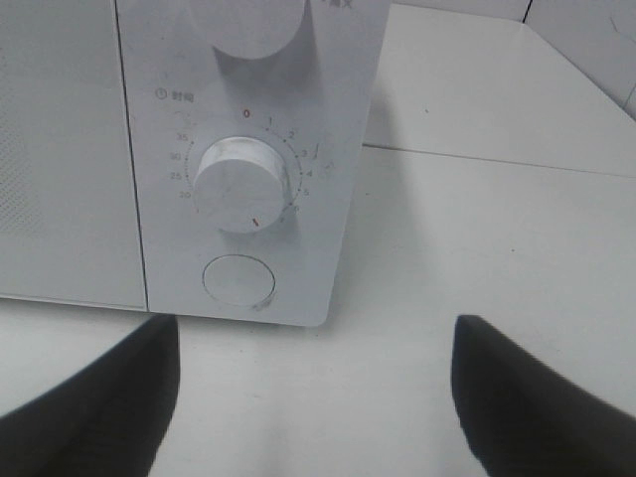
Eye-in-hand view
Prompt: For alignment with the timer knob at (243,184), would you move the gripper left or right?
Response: The timer knob at (243,184)? left.

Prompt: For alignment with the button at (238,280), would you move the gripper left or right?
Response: The button at (238,280)? left.

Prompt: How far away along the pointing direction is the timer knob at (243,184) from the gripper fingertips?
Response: 8.4 centimetres ahead.

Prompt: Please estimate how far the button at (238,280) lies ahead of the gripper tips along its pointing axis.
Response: Around 11.9 centimetres forward.

